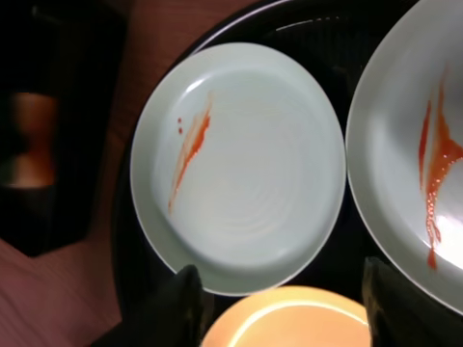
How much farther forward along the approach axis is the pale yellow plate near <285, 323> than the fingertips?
I'd say 3.4 inches.
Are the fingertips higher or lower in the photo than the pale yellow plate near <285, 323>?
The fingertips are higher in the photo.
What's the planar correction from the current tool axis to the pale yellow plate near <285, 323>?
It's 0.3 inches to the right and 4.7 inches down.
